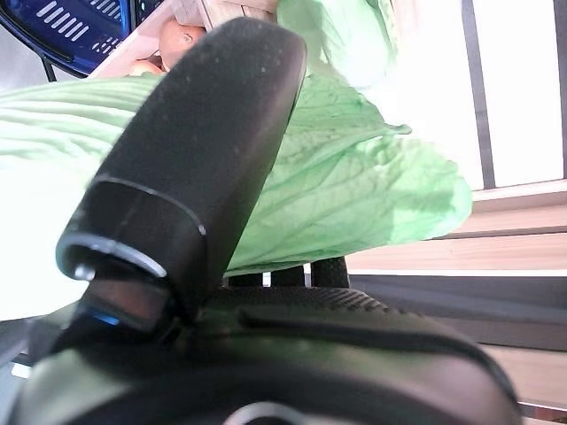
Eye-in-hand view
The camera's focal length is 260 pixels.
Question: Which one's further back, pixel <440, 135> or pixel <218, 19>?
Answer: pixel <440, 135>

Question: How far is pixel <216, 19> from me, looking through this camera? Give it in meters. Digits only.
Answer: 0.291

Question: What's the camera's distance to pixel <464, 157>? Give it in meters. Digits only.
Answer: 0.334

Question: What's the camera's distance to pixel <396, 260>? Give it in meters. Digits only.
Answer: 0.324

